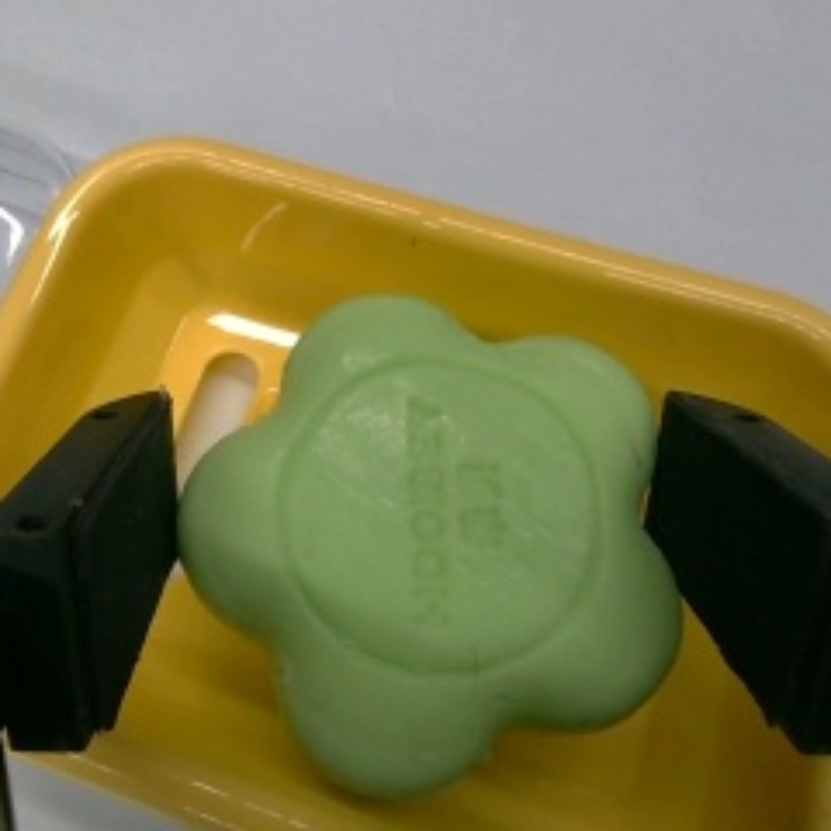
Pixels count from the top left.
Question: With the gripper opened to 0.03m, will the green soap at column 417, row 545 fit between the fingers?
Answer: no

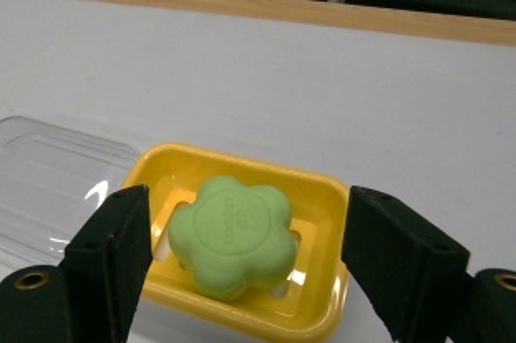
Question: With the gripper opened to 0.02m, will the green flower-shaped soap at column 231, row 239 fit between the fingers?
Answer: no

